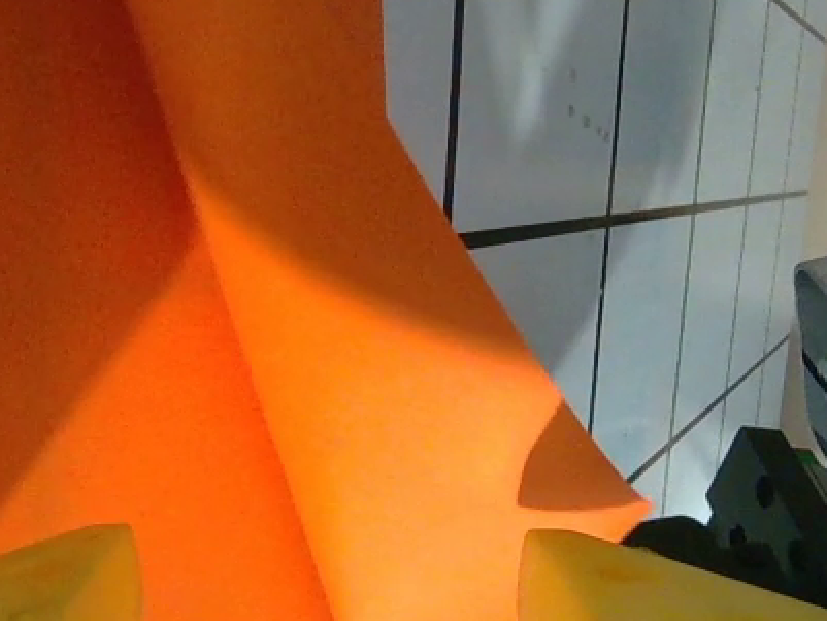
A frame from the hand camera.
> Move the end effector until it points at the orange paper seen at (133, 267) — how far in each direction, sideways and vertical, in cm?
left by 2.6 cm, up by 2.4 cm
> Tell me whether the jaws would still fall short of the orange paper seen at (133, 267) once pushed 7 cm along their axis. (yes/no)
no
